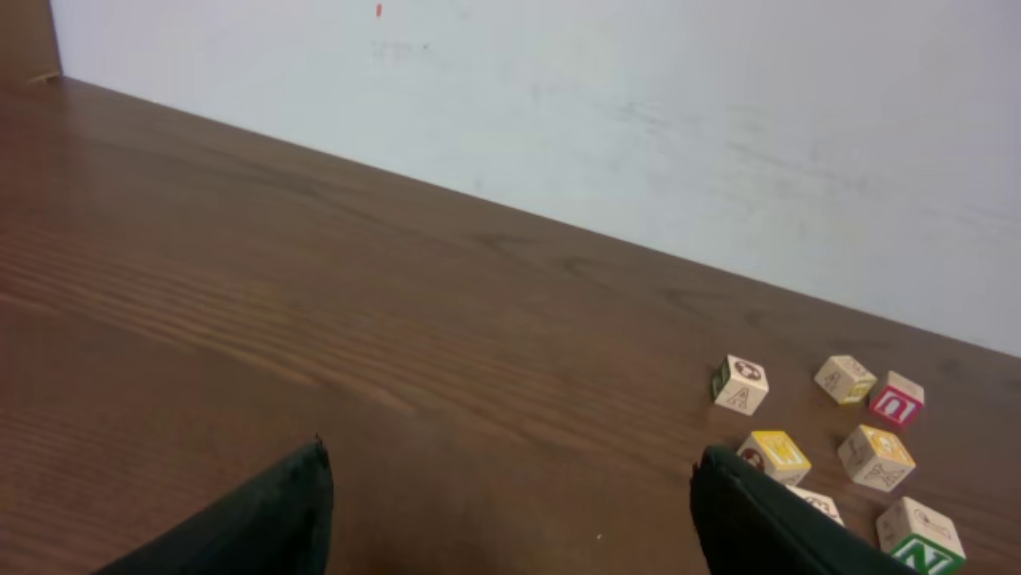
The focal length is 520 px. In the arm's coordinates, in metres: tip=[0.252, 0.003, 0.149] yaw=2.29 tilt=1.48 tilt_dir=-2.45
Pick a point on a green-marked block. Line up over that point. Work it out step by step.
Green-marked block: at (922, 532)
Spot straight below the gripper: below the image
Error right in the image: about 0.288 m
Error up in the image: about 0.120 m
Image right, in the arm's axes = (cos(yaw), sin(yaw)) = (cos(2.29), sin(2.29)) = (-0.659, 0.752)
Image up, in the arm's axes = (-sin(yaw), cos(yaw)) = (-0.752, -0.659)
Move = error right * image right + error up * image up = 0.288 * (-0.659, 0.752) + 0.120 * (-0.752, -0.659) = (-0.280, 0.137) m
Goal = tip + move = (0.252, 0.003) + (-0.280, 0.137) = (-0.028, 0.140) m
Distance to move = sqrt((-0.280)^2 + 0.137^2) = 0.312 m
Lined up before the move (within 0.02 m)? 0.312 >= 0.02, so no
